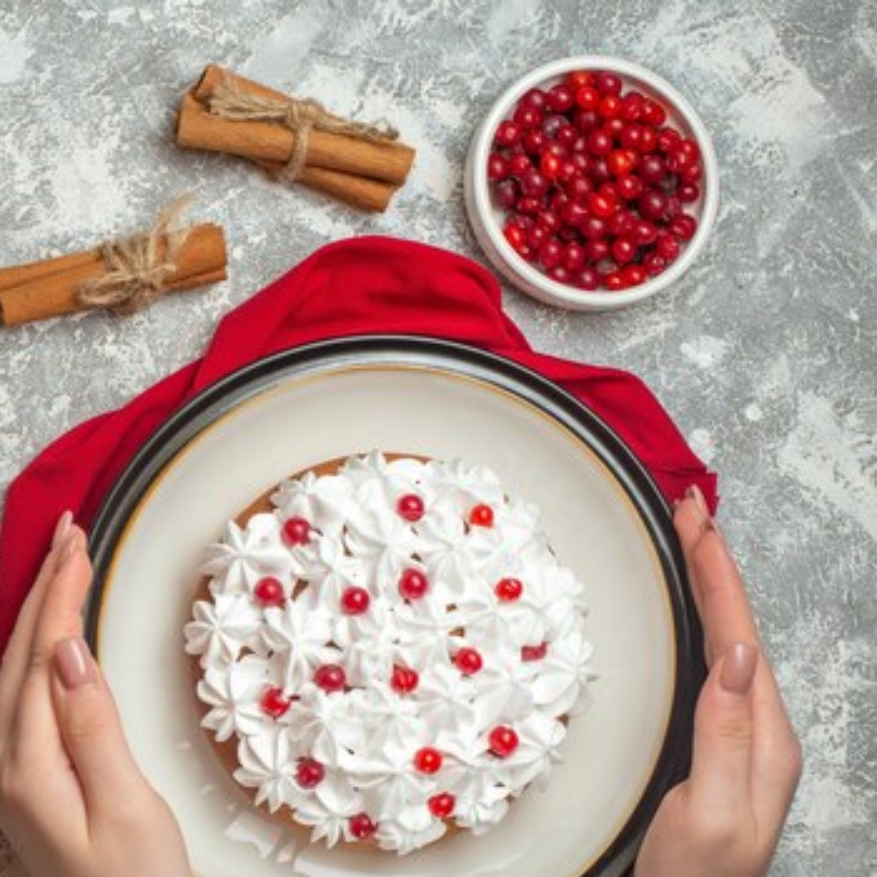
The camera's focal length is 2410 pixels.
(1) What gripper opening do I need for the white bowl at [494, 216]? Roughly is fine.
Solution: 4 inches
